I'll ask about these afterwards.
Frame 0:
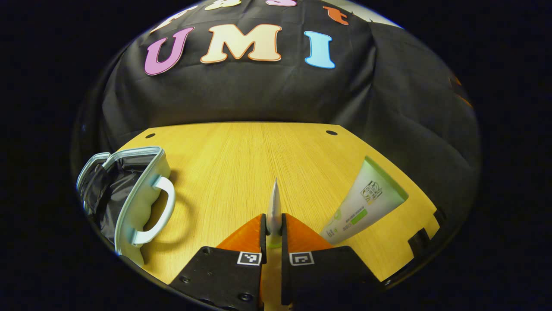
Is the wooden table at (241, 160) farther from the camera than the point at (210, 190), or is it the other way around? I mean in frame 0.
the wooden table at (241, 160)
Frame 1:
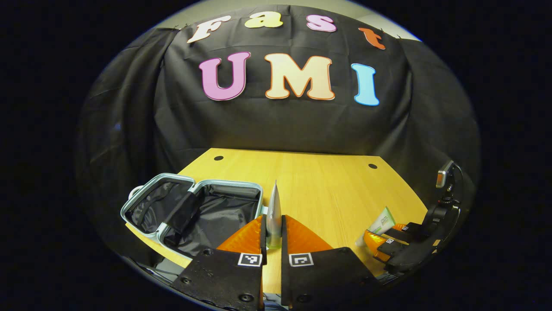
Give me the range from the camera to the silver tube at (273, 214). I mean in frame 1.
11.2 centimetres
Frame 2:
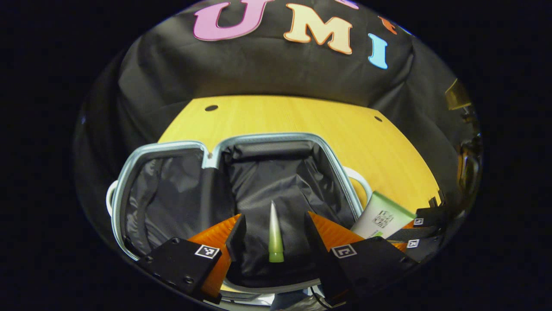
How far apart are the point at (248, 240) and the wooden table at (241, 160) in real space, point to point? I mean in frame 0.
27.0 centimetres
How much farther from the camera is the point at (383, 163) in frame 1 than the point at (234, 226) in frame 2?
49.3 centimetres
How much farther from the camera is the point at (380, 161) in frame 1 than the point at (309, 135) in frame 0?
11.5 centimetres
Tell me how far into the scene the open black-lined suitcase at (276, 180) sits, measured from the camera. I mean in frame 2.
26.1 centimetres
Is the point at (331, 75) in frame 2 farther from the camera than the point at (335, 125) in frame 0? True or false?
false
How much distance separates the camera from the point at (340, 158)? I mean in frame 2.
34.4 centimetres
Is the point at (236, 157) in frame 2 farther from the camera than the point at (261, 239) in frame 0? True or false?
true
